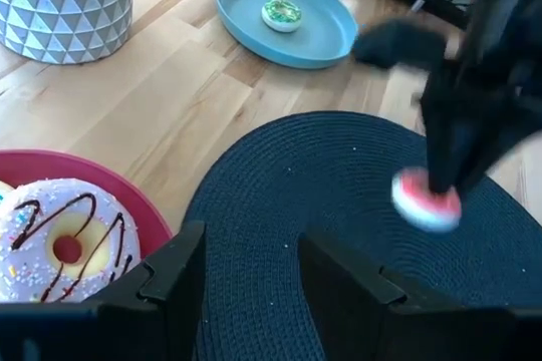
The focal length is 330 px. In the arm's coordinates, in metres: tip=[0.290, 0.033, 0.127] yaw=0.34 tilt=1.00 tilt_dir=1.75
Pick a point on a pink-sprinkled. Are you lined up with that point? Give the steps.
Pink-sprinkled: at (65, 250)
Going straight down, the gripper lands at: (196, 324)
Gap right in the image ≈ -0.082 m
Gap up in the image ≈ 0.028 m
Image right, in the arm's axes = (cos(yaw), sin(yaw)) = (cos(0.34), sin(0.34)) = (0.943, 0.333)
Image up, in the arm's axes = (-sin(yaw), cos(yaw)) = (-0.333, 0.943)
Move = gap right * image right + gap up * image up = -0.082 * (0.943, 0.333) + 0.028 * (-0.333, 0.943) = (-0.087, -0.001) m
Target = tip + move = (0.290, 0.033) + (-0.087, -0.001) = (0.203, 0.032) m
Length of the move = sqrt((-0.087)^2 + (-0.001)^2) = 0.087 m
Lined up (within 0.02 m)? 0.087 >= 0.02, so no
